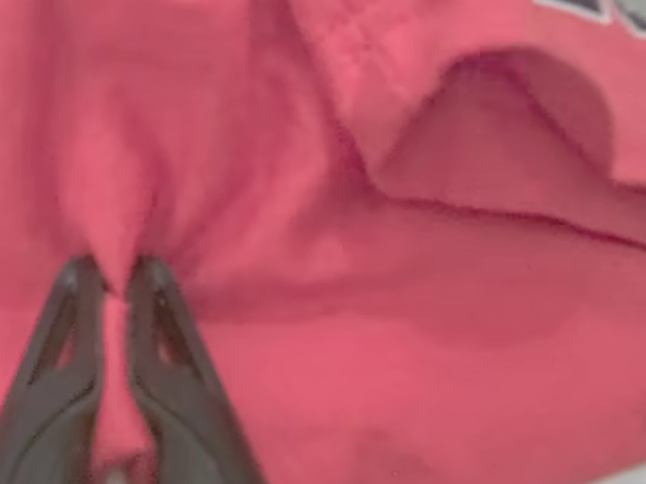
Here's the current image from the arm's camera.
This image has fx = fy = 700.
What's the distance between the garment at (199,106) and the spot at pixel (370,105) (mm)? A rough figure will do.
24 mm

Compute the depth of the garment at (199,106) in camera coordinates.
a) 183 mm
b) 104 mm
c) 59 mm
d) 322 mm
b

Estimate depth: the spot at pixel (261,92).
a) 75 mm
b) 111 mm
b

Distance of the spot at pixel (354,201) relative to the spot at pixel (375,248) (mm)? A rough figure will do.
8 mm

How far from the camera would you say the spot at pixel (354,201) is?
a) 319 mm
b) 194 mm
c) 118 mm
c

